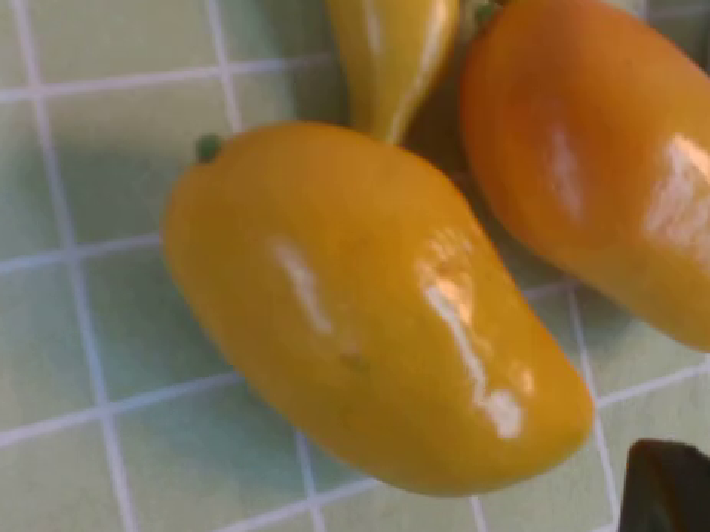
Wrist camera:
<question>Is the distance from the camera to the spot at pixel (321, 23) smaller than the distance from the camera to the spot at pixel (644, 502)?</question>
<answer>no</answer>
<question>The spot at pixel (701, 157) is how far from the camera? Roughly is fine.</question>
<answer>10 inches</answer>
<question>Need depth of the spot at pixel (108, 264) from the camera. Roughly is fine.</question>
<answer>10 inches</answer>
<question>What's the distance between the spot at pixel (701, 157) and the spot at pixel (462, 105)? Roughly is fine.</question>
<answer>3 inches</answer>
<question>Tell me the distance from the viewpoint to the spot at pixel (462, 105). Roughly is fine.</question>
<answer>11 inches</answer>
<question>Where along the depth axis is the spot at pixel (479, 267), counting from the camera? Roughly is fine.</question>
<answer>9 inches</answer>
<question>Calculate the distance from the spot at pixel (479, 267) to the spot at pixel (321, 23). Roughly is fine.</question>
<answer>4 inches</answer>
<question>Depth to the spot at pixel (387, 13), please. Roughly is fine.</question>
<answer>10 inches</answer>
